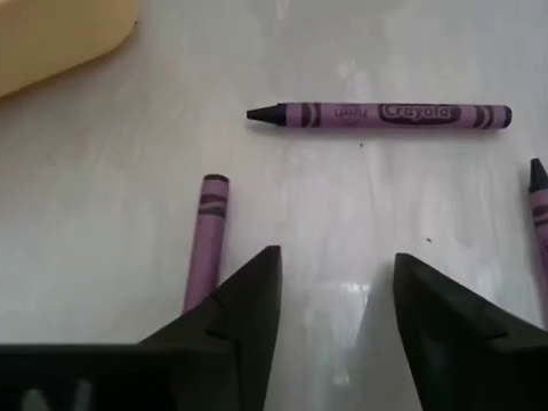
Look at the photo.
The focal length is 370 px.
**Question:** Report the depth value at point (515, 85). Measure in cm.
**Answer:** 13.0 cm

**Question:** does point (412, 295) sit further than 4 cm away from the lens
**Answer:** Yes

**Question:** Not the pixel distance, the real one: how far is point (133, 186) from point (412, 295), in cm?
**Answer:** 8.9 cm

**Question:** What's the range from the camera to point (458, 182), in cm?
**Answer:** 11.6 cm

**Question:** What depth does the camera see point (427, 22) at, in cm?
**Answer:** 14.2 cm

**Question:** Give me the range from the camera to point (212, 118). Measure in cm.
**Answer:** 12.9 cm

